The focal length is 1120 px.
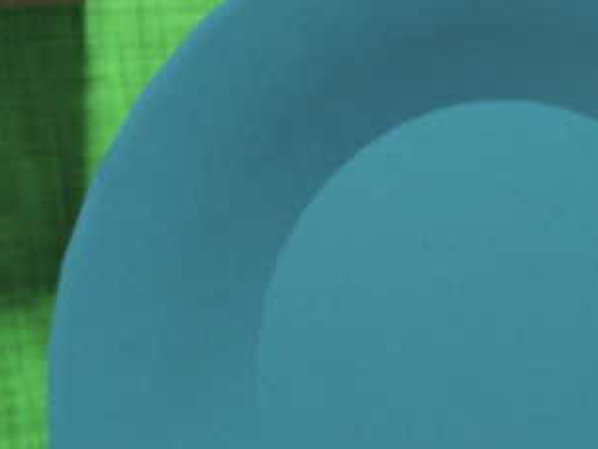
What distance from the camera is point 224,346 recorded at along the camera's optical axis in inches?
8.62

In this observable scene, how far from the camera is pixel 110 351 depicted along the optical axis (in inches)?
7.95

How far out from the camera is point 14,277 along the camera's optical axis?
0.216 metres

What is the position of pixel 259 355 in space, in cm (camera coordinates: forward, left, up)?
(22.4, 0.8, -2.6)

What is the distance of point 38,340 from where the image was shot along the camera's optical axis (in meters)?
0.218

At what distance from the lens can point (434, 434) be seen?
233mm

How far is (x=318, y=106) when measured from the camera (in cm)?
21.8

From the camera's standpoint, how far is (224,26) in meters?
0.199

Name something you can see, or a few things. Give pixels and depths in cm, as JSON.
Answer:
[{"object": "plate", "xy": [487, 279], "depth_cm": 23.4}]

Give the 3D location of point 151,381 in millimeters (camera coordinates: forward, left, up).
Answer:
(209, 27, -29)

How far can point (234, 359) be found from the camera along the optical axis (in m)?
0.220
